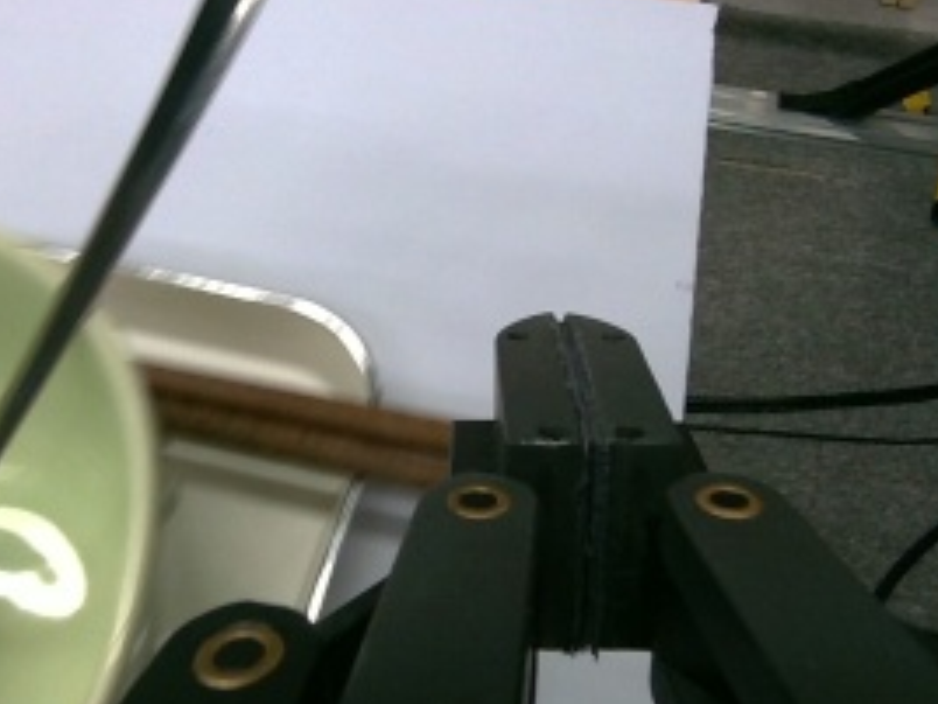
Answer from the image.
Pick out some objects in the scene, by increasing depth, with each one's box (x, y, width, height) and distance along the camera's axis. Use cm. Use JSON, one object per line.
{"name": "brown wooden chopstick", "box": [140, 364, 312, 123], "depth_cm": 14.8}
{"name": "silver metal tray", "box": [102, 270, 272, 374], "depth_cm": 15.8}

